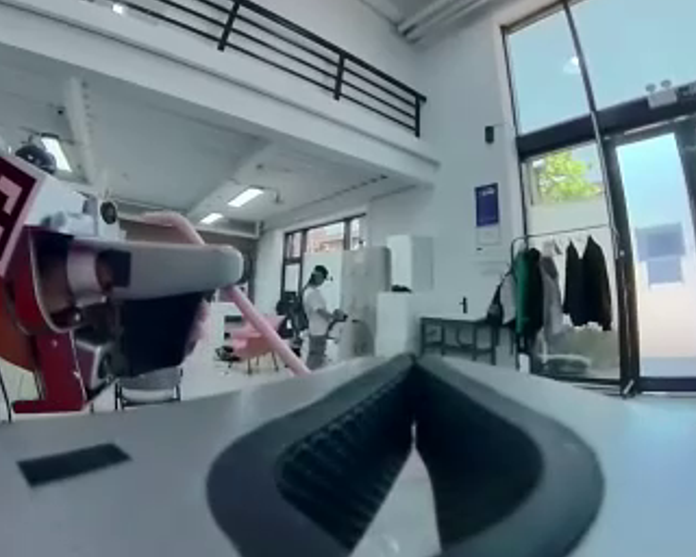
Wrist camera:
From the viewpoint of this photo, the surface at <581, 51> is 245.0 centimeters away.
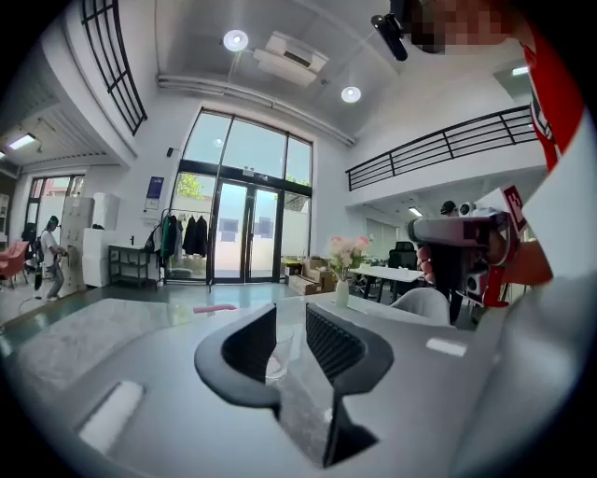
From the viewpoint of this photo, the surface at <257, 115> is 318.1 centimeters away.
